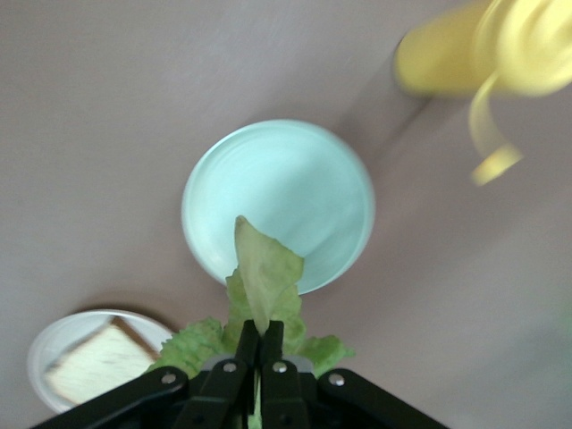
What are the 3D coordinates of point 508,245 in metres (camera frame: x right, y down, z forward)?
(0.272, 0.036, 0.423)

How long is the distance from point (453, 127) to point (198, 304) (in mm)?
362

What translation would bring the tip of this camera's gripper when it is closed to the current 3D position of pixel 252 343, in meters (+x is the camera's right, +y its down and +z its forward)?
(-0.003, -0.009, -0.027)

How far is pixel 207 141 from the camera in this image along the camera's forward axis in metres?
0.364

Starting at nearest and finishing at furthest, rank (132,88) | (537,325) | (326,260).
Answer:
1. (132,88)
2. (326,260)
3. (537,325)

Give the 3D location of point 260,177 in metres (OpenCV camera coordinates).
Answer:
(-0.030, -0.041, 0.372)

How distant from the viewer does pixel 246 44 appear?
33.2cm

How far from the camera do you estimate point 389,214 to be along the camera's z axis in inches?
15.81

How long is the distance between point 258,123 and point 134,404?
10.89 inches

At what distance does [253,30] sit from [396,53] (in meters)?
0.142

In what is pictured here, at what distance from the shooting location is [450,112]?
1.192ft

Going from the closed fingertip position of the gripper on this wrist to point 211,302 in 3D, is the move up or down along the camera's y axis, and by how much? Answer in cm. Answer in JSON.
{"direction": "down", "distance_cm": 4.9}

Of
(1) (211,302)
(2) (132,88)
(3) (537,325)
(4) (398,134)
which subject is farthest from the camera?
(3) (537,325)

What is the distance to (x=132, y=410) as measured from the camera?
96mm

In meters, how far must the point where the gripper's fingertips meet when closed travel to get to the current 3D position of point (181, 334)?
0.043

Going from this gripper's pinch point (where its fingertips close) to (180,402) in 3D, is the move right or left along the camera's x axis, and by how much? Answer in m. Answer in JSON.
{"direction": "left", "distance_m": 0.022}

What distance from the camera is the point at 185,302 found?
1.417 ft

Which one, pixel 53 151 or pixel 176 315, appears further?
pixel 176 315

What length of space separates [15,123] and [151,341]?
0.290 meters

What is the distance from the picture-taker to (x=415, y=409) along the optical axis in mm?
96

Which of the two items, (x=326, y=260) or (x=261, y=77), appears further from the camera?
(x=326, y=260)

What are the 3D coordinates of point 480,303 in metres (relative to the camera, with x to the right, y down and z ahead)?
(0.254, 0.115, 0.453)

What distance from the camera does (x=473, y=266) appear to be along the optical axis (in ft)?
1.417

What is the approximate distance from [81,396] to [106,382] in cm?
4.1

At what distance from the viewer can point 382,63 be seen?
1.127 ft

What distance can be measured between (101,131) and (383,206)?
1.034ft

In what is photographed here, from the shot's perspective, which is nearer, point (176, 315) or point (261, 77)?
point (261, 77)
